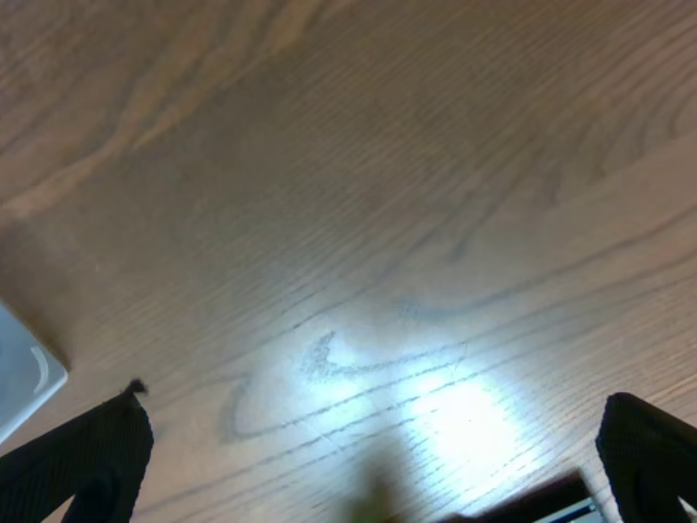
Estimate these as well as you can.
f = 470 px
Please report the distance between the lens and the surface at (77, 220). (Unit: millimetres) Answer: 344 millimetres
Order the surface at (578, 196) and the surface at (382, 456) by distance to the camera: which is closest? Answer: the surface at (578, 196)
Could you check if the surface at (427, 143) is closer to the camera than 220 millimetres? Answer: no
